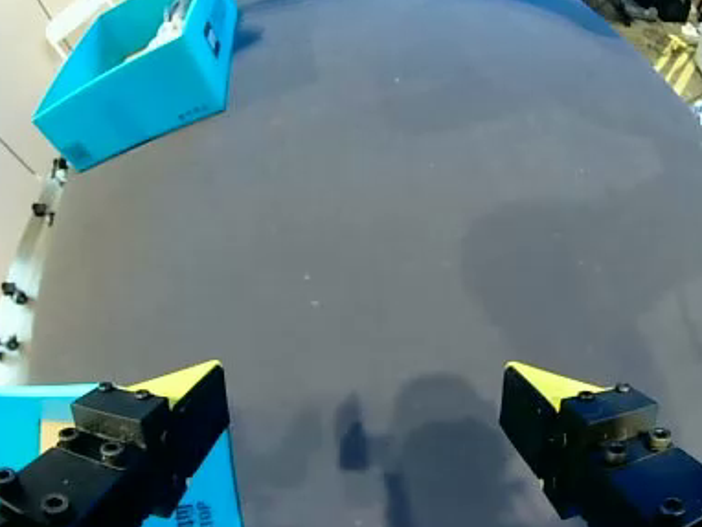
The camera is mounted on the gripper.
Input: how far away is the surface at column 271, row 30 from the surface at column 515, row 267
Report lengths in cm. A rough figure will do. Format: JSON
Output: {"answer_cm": 58}
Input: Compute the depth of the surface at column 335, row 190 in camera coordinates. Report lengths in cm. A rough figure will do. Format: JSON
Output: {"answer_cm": 41}
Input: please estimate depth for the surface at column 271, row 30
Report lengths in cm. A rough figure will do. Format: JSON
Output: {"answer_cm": 60}
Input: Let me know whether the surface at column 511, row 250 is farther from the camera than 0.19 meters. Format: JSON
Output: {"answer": true}
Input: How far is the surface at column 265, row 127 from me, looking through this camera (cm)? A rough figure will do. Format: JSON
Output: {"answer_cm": 47}
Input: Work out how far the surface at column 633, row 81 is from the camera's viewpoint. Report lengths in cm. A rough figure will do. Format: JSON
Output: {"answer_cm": 39}
